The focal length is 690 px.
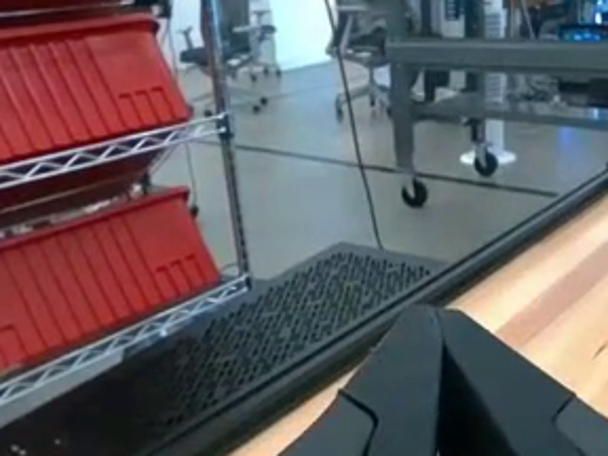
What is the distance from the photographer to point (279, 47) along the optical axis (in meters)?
4.707

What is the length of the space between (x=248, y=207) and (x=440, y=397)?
2791mm

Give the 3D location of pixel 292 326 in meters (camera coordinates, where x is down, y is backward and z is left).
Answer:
(0.111, -0.782, 0.011)

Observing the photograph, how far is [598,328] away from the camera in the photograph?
431 mm

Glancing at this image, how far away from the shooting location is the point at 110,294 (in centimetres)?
128.4

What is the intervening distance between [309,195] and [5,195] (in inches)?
69.88

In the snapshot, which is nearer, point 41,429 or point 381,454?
point 381,454

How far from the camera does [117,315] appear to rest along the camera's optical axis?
128.1cm

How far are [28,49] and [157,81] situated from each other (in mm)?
220

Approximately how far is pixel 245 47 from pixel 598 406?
445.6 cm

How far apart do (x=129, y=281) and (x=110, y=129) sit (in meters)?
0.282

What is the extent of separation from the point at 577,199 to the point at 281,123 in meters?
3.615

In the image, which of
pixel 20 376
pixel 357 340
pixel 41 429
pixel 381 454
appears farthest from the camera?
pixel 20 376

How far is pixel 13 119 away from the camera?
3.755 feet

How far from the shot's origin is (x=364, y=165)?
10.351 ft

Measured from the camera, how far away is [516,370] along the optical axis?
0.078 m

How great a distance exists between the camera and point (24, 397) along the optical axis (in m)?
1.215

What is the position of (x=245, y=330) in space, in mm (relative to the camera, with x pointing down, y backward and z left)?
(116, -788, 63)

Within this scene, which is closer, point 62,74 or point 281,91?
point 62,74

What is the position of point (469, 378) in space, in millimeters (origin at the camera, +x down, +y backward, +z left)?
(17, -77, -19)

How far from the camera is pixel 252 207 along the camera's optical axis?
2847mm

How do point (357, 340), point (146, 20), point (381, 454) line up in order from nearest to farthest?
point (381, 454)
point (357, 340)
point (146, 20)

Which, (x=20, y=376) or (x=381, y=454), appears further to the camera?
(x=20, y=376)
